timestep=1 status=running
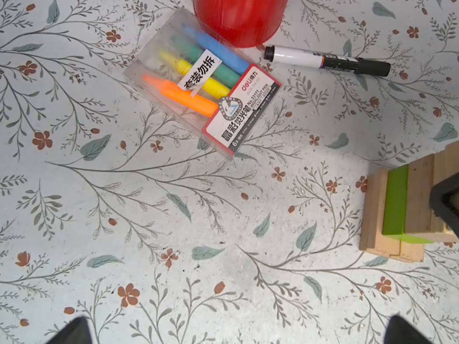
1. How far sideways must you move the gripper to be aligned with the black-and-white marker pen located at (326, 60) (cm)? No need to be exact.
Right 10 centimetres.
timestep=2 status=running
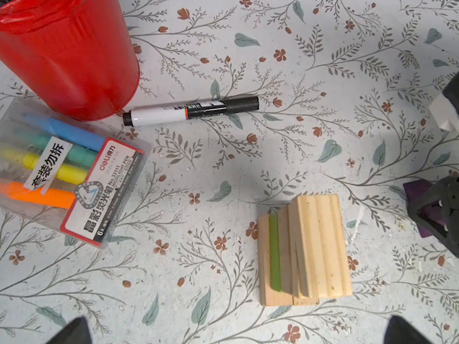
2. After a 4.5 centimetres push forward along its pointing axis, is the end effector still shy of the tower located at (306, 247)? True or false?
True.
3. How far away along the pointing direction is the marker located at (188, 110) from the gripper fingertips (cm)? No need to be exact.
25 centimetres.
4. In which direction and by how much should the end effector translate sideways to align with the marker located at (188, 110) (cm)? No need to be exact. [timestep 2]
Left 5 centimetres.
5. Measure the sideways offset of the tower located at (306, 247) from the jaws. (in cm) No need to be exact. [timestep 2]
Right 5 centimetres.
